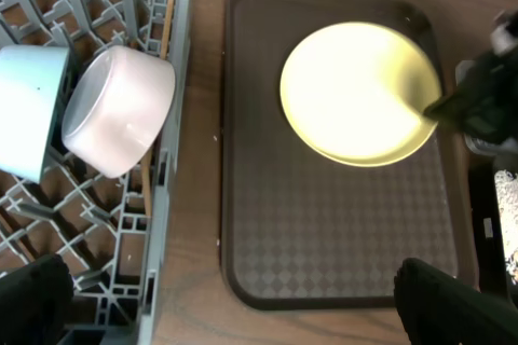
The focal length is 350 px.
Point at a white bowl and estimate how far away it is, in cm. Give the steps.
Position in the image: (116, 113)
Edges: (90, 164), (145, 54)
Size in the image = sqrt((145 - 90)**2 + (164 - 54)**2) = 123 px
True size ~ 10.1 cm
Depth = focal length * true size / size in the image = 350 * 10.1 / 123 = 28.7 cm
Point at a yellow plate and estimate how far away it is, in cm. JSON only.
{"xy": [360, 85], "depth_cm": 45.3}
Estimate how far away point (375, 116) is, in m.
0.443
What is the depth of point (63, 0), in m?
0.388
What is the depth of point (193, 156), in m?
0.392
